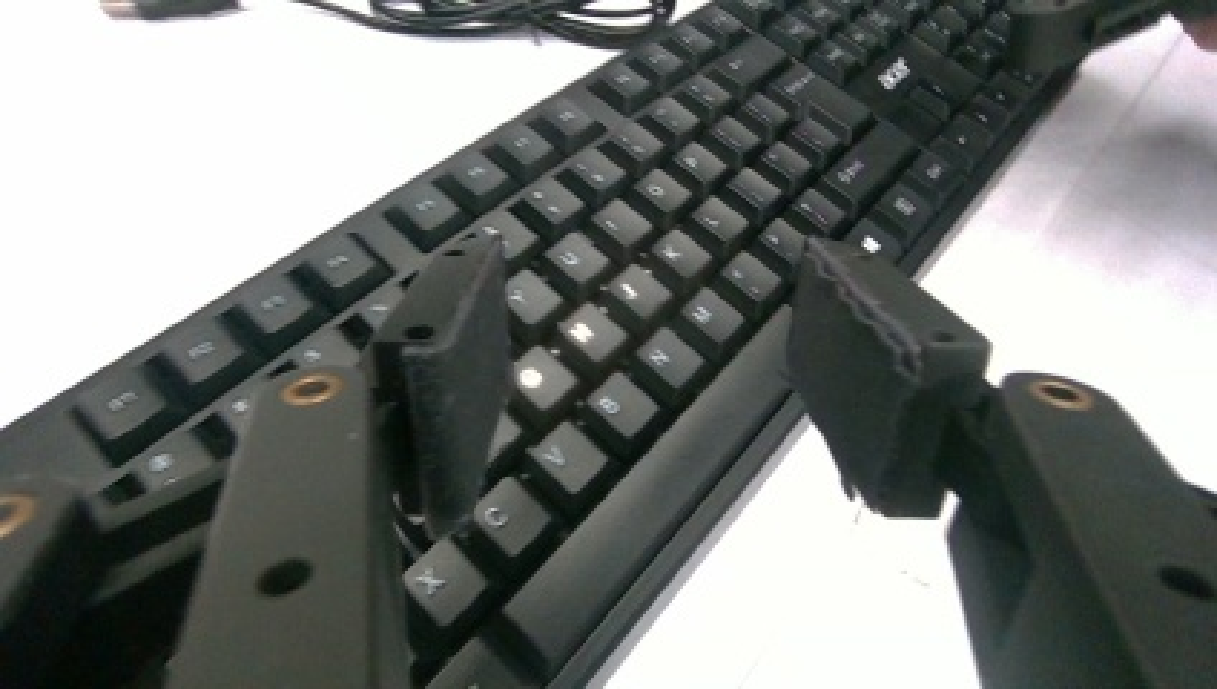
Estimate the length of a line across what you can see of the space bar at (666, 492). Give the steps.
Real size: about 1.6 cm
Edges: (637, 466), (688, 513)
Apparent size = sqrt((688 - 637)^2 + (513 - 466)^2) = 69 px
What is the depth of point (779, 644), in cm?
14.9
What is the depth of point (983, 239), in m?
0.230
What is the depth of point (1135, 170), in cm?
26.3
